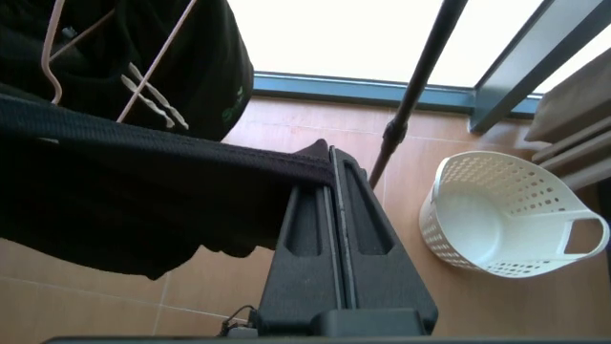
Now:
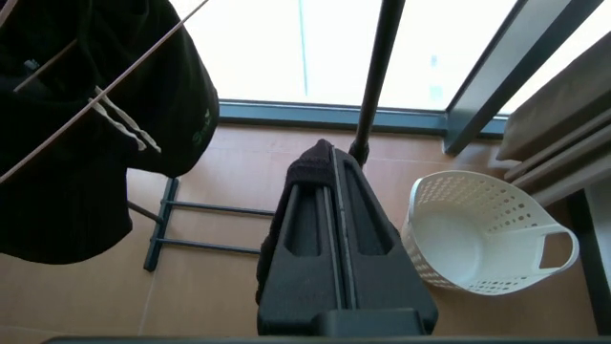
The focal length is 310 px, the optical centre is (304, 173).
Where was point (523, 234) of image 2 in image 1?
[549, 218]
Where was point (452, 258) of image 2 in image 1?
[471, 239]
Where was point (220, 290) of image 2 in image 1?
[239, 260]
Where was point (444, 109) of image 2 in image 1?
[473, 86]
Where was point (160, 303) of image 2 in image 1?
[183, 270]
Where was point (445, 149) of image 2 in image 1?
[470, 128]
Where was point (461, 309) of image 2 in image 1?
[477, 288]
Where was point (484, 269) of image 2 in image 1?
[504, 251]
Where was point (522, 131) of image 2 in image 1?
[556, 112]
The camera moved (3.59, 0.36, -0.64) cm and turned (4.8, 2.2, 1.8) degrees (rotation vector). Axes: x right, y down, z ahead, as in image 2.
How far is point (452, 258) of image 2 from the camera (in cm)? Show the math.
In image 1: (471, 239)
Lens distortion: small
Corrected for the turn = (471, 239) rotated by (-4.8, -2.2, -1.8) degrees = (462, 260)
Shift in x = 462 - 452 = 10 px
Pixels from centre = 462 - 304 = 158 px
Depth = (focal length · move right - pixels from centre · move ahead) / shift = (310 · 3.59 - 158 · (-0.64)) / 10 = (1112.9 - (-101.12)) / 10 = 1214.02 / 10 = 121.4 cm
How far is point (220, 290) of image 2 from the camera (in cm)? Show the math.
In image 1: (239, 260)
Lens distortion: small
Corrected for the turn = (239, 260) rotated by (-4.8, -2.2, -1.8) degrees = (228, 292)
Shift in x = 228 - 220 = 8 px, too small to triangulate
Depth by eye ≈ 119.0 cm
